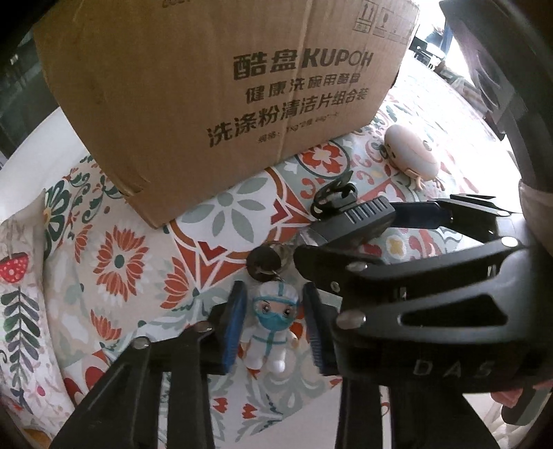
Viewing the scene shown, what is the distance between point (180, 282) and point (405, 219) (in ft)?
0.519

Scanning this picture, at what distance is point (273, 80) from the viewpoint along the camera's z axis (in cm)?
8.3

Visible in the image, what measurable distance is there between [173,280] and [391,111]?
12.66 inches

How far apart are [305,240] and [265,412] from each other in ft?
0.372

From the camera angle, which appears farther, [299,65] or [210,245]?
[210,245]

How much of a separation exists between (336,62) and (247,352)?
0.173 metres

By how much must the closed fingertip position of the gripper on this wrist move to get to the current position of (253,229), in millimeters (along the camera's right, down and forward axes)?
(-14, -38, 12)

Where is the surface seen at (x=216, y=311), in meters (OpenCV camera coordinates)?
(-0.028, 0.037, 0.096)

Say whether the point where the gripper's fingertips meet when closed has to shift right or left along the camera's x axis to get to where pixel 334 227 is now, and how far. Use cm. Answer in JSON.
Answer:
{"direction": "right", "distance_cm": 3.5}

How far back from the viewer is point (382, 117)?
21.4 centimetres

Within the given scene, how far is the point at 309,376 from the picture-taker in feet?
0.365

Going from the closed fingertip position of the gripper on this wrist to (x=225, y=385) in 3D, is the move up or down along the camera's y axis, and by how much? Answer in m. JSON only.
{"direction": "down", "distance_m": 0.058}

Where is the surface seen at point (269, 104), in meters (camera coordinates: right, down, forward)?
(-0.002, -0.069, 0.097)

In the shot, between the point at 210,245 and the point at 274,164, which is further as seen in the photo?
the point at 274,164

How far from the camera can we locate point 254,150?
126 mm

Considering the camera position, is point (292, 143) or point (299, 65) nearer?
point (299, 65)

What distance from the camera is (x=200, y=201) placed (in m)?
0.138

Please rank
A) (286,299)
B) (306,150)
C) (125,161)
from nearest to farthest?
(125,161) < (286,299) < (306,150)

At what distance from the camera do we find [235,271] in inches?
5.17

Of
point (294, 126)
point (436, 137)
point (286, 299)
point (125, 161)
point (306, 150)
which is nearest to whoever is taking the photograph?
point (125, 161)

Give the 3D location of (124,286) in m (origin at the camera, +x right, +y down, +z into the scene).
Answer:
(-0.104, 0.036, 0.118)

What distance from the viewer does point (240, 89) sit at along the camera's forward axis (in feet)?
0.256

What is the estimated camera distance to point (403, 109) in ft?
0.780

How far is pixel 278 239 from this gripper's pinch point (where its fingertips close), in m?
0.034

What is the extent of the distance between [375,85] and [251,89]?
4.66 inches

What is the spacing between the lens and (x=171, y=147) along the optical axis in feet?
0.277

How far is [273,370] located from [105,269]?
0.442 ft
